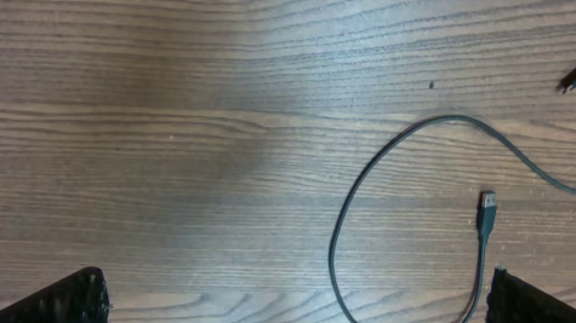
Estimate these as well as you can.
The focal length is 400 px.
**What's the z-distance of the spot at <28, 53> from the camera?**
Roughly 29.8 cm.

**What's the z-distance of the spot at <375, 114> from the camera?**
Roughly 32.5 cm.

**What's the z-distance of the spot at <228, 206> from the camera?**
Roughly 33.6 cm.

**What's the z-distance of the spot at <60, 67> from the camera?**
Roughly 30.2 cm.

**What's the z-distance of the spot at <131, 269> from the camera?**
Roughly 34.4 cm.

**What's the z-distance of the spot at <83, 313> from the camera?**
Roughly 8.7 cm.

